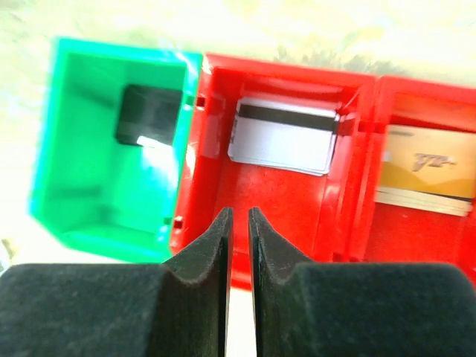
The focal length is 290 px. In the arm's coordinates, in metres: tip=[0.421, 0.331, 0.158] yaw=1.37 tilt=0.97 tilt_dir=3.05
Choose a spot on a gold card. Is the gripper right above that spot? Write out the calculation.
Gold card: pixel (432, 161)
Where the gripper would land: (263, 208)
Error right in the image ≈ 0.144 m
Error up in the image ≈ 0.039 m
Image right, in the arm's axes = (cos(yaw), sin(yaw)) = (cos(1.37), sin(1.37)) = (0.199, 0.980)
Image up, in the arm's axes = (-sin(yaw), cos(yaw)) = (-0.980, 0.199)
Move = error right · image right + error up · image up = 0.144 · (0.199, 0.980) + 0.039 · (-0.980, 0.199) = (-0.010, 0.149) m
Goal = tip + move = (0.421, 0.331) + (-0.010, 0.149) = (0.411, 0.480) m
Distance to move = √((-0.010)² + 0.149²) = 0.149 m
Lined up (within 0.02 m)? 0.149 ≥ 0.02, so no
